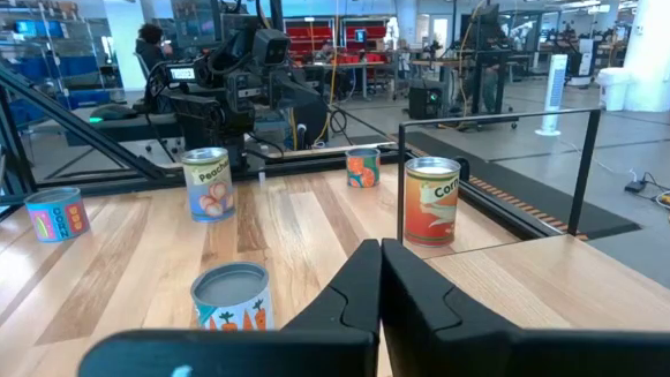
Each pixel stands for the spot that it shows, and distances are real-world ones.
Please give distance of pixel (502, 25) from pixel (509, 182).
roughly 2.41 meters

So which is further, pixel (534, 132) or pixel (509, 182)?
pixel (534, 132)

Estimate the distance that separates pixel (661, 34) and pixel (516, 265).
roughly 5.29 meters

How much distance separates the camera from pixel (582, 224)?
roughly 2.24 meters

How big is the depth gap between pixel (661, 34) and pixel (516, 265)?
roughly 3.65 meters

how far pixel (582, 224) from pixel (534, 132)
roughly 2.33 meters

What's the z-distance of pixel (625, 111) from the camera?
roughly 4.59 meters

How far does pixel (502, 25) lie from the point of view of this shot?
roughly 4.28 meters

